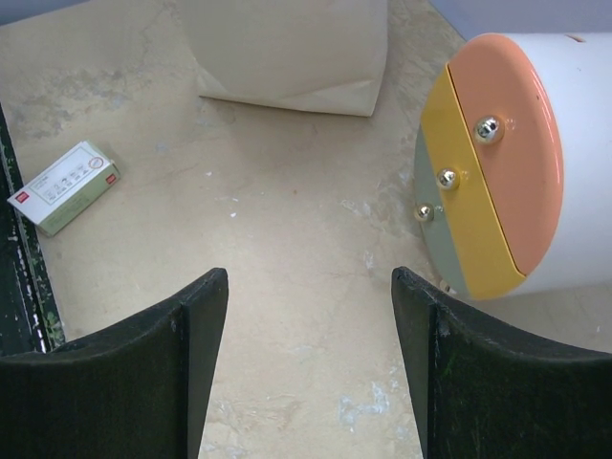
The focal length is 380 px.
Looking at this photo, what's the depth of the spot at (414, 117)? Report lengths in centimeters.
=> approx. 55.9 centimeters
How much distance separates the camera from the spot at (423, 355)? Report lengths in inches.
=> approx. 4.3 inches
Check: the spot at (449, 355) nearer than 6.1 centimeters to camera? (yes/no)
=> no
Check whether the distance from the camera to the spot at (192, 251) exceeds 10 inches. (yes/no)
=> yes
